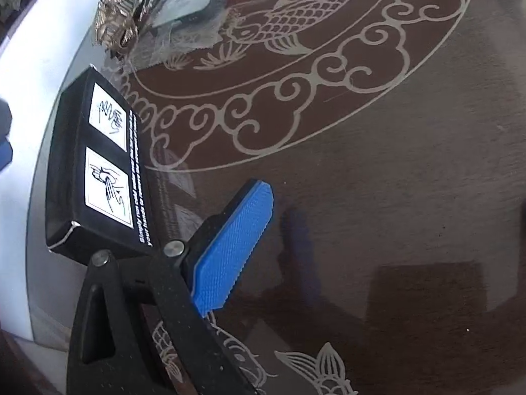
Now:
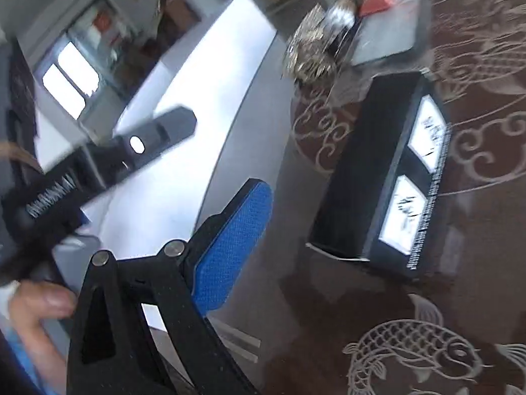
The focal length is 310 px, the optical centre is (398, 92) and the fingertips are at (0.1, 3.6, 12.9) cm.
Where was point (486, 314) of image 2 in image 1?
[257, 313]
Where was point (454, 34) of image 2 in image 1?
out of view
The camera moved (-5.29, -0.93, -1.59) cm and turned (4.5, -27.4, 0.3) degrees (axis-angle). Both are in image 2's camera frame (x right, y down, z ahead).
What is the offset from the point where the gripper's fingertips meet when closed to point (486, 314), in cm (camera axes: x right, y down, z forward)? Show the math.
In image 1: (257, 313)
Lens distortion: too large to triangulate
Estimated depth ≈ 11.8 cm
Right of the camera ≈ 4.3 cm
Down from the camera ≈ 10.8 cm
From the fingertips = (right, down, depth) - fingertips = (4.3, 10.8, 11.8) - (0.1, 3.6, 12.9) = (4.2, 7.2, -1.1) cm
Is that point where the fingertips would close? no
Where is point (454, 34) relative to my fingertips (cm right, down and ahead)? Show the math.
In image 1: out of view, so can't triangulate
Estimated depth ≈ 27.4 cm
Right of the camera = (x - centre x) * depth / focal length = (454 - 398) * 27.4 / 310 = 4.9 cm
Down from the camera = (y - centre y) * depth / focal length = (34 - 92) * 27.4 / 310 = -5.1 cm
From the fingertips = (right, down, depth) - fingertips = (4.9, -5.1, 27.4) - (0.1, 3.6, 12.9) = (4.8, -8.7, 14.5) cm
Is that point where the fingertips would close? no
